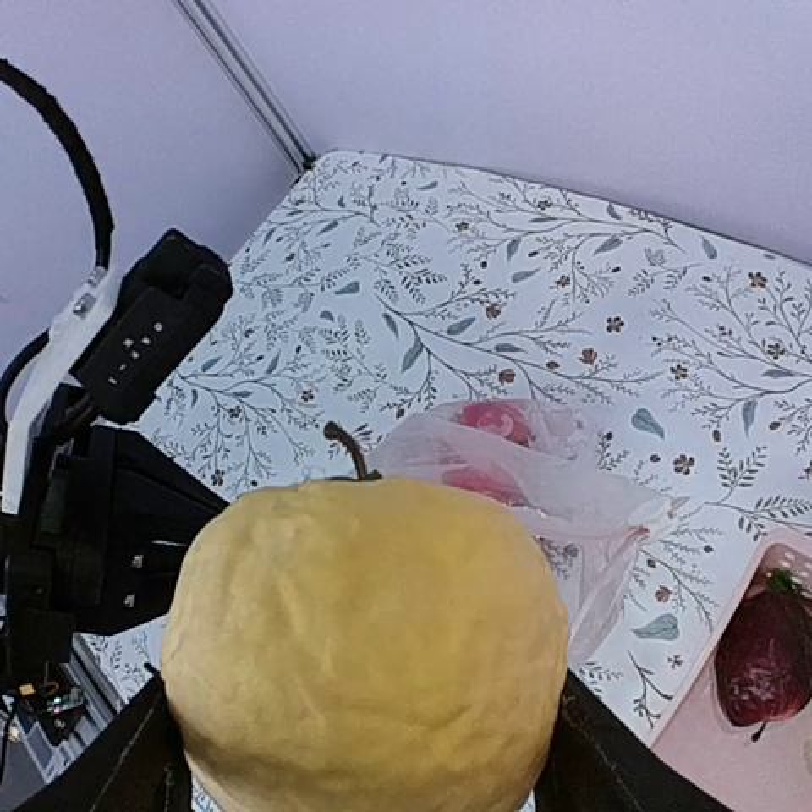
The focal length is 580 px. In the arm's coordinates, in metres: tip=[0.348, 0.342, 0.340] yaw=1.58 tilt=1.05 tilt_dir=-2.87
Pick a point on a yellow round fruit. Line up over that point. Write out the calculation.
Yellow round fruit: pixel (364, 641)
Where the gripper would land: (362, 697)
Offset right in the picture ≈ 0.012 m
Offset up in the picture ≈ 0.007 m
Picture right, in the arm's axes = (cos(yaw), sin(yaw)) = (cos(1.58), sin(1.58)) = (-0.009, 1.000)
Picture up, in the arm's axes = (-sin(yaw), cos(yaw)) = (-1.000, -0.009)
Move = offset right * picture right + offset up * picture up = 0.012 * (-0.009, 1.000) + 0.007 * (-1.000, -0.009) = (-0.007, 0.012) m
Goal = tip + move = (0.348, 0.342) + (-0.007, 0.012) = (0.341, 0.354) m
Length of the move = sqrt((-0.007)^2 + 0.012^2) = 0.014 m
Lined up already (within 0.02 m)? 0.014 < 0.02, so yes
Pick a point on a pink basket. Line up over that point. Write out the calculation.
Pink basket: pixel (770, 773)
Where the gripper would land: (362, 697)
Offset right in the picture ≈ 0.141 m
Offset up in the picture ≈ -0.081 m
Picture right, in the arm's axes = (cos(yaw), sin(yaw)) = (cos(1.58), sin(1.58)) = (-0.009, 1.000)
Picture up, in the arm's axes = (-sin(yaw), cos(yaw)) = (-1.000, -0.009)
Move = offset right * picture right + offset up * picture up = 0.141 * (-0.009, 1.000) + (-0.081) * (-1.000, -0.009) = (0.080, 0.142) m
Goal = tip + move = (0.348, 0.342) + (0.080, 0.142) = (0.428, 0.484) m
Length of the move = sqrt(0.080^2 + 0.142^2) = 0.163 m
Lined up already (within 0.02 m)? 0.163 >= 0.02, so no
